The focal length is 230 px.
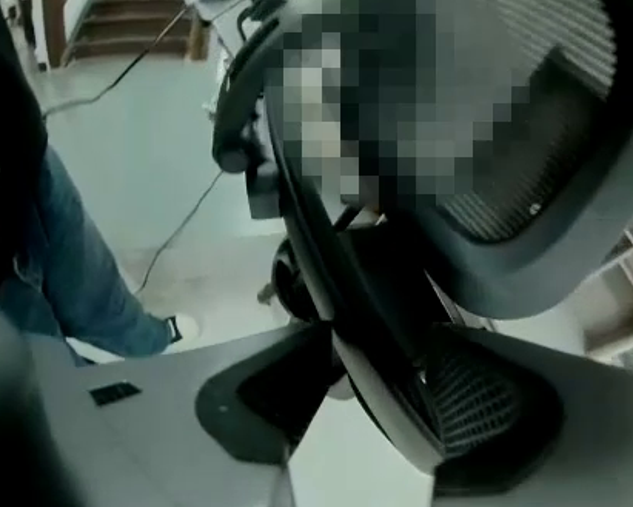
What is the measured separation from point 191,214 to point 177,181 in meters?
0.200

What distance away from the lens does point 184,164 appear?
1.058 metres

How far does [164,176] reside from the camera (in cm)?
100.4

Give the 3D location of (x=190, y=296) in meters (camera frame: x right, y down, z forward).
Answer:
(-0.593, 0.211, 1.091)

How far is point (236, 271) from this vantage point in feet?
3.821

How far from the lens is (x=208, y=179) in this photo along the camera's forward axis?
1056 millimetres

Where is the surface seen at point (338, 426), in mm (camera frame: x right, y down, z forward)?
(52, 669, 828)

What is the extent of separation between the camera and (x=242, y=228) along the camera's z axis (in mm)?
1009

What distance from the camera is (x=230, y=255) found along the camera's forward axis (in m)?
1.064

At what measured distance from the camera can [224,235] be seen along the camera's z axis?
3.215 feet

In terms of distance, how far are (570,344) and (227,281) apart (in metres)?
1.431

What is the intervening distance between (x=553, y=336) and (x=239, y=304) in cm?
125.2

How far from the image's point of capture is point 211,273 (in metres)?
1.122

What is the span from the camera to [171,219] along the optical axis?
940 mm

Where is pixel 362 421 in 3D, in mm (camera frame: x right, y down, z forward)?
(147, 661, 827)
